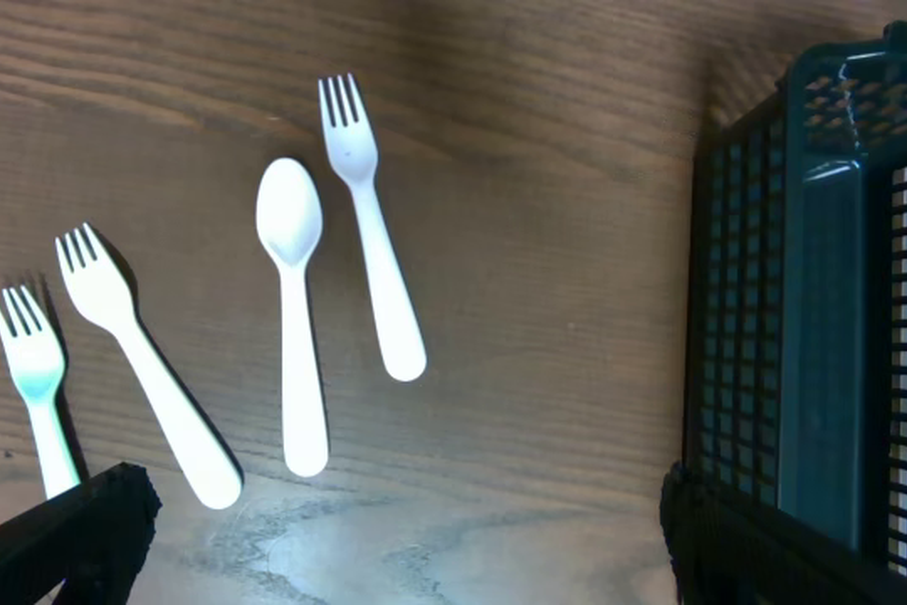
Side of the slim fork @ <31, 341> with respect to the end effector: left or right?
=> Left.
For the gripper to line up with the white fork @ <348, 131>, what vertical move in the gripper's frame is needed?
=> 2.7 cm up.
how far ahead of the gripper tips is the spoon @ <288, 200> along its axis
=> Roughly 20.1 cm.
Would a 10 cm advance of the TCP along its approach vector fall short of the white fork @ <348, 131>? Return a boolean.
=> True
Checking alignment with the white fork @ <348, 131>: does the arm go left or right?
=> Left.
Does the spoon @ <288, 200> appear on the left or right relative to the tool tip?
=> Left.
